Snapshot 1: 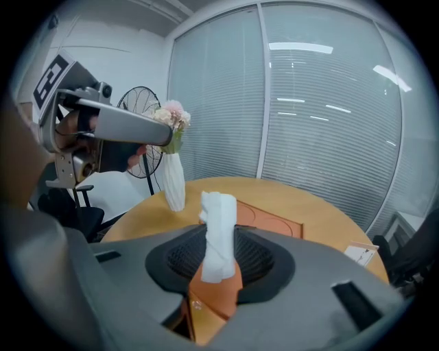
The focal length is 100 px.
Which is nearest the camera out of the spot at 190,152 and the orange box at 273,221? the orange box at 273,221
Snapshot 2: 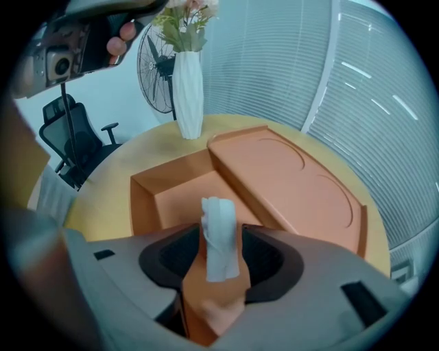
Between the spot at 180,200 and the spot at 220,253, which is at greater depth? the spot at 180,200
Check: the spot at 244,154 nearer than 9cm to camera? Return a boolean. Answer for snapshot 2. false
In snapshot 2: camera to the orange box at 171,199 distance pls 17.0cm
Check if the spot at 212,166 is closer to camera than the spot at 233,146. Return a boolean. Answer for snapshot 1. false
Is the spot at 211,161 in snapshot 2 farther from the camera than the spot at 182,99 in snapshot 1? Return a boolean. false
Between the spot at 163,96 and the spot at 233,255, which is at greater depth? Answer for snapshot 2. the spot at 163,96
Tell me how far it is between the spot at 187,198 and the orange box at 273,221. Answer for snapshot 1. 37.1cm
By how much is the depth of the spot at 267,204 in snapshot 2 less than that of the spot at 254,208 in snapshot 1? 20.0cm
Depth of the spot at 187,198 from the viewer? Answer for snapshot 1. 47.1cm
